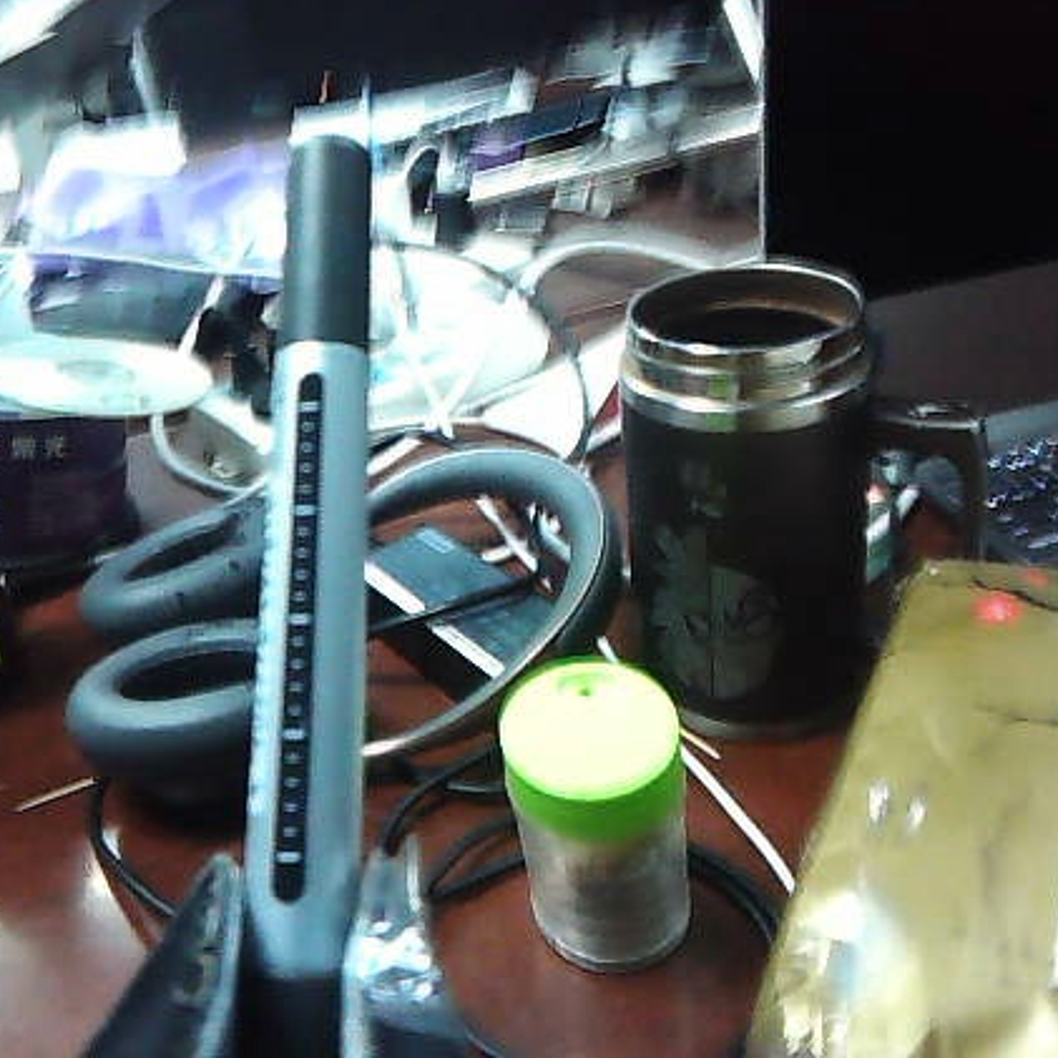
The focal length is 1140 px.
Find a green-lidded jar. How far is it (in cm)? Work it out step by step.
Pixel: (589, 730)
Edge pixels: (578, 659), (622, 967)
Apparent span = √((622 − 578)² + (967 − 659)²) = 311 px
Actual span ≈ 9.1 cm
Depth = focal length × actual span / apparent span = 1140 × 9.1 / 311 = 33.4 cm
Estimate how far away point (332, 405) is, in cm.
10.5
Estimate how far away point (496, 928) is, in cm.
36.4
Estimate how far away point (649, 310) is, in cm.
39.2
